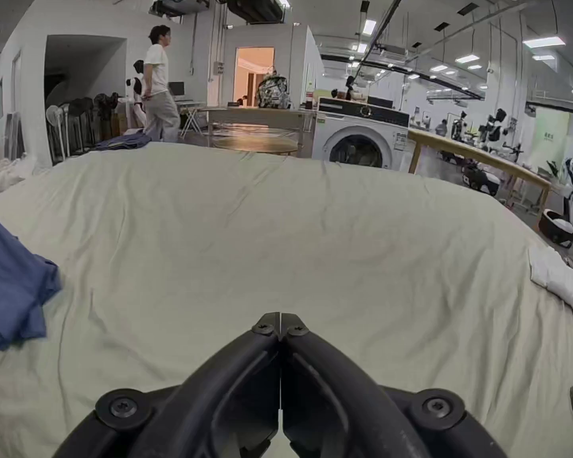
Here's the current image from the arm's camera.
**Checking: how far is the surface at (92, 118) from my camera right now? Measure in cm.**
Roughly 307.6 cm from the viewpoint.

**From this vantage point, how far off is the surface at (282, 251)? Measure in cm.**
Looks like 35.7 cm.

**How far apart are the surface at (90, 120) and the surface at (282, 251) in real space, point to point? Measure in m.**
Straight line: 5.292 m.

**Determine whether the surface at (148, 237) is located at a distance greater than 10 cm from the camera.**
Yes

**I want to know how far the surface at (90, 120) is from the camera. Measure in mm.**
It's roughly 3065 mm from the lens.

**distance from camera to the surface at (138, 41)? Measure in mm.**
Depth: 3019 mm.

